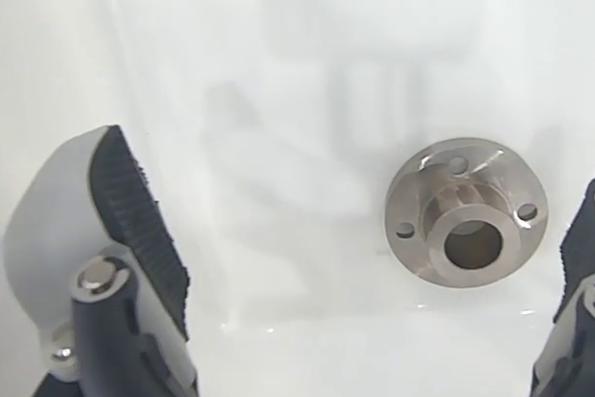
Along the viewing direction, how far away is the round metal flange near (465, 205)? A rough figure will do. Around 14 centimetres
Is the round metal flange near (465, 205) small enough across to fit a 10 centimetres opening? Yes
